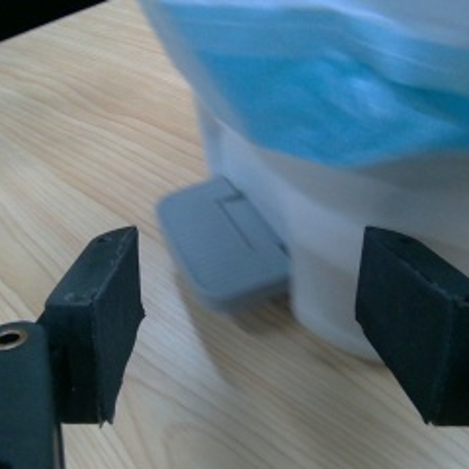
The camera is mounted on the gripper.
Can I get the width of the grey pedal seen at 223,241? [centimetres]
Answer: Just about 4.1 centimetres.
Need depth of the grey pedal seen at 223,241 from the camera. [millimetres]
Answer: The grey pedal seen at 223,241 sits about 174 millimetres away.
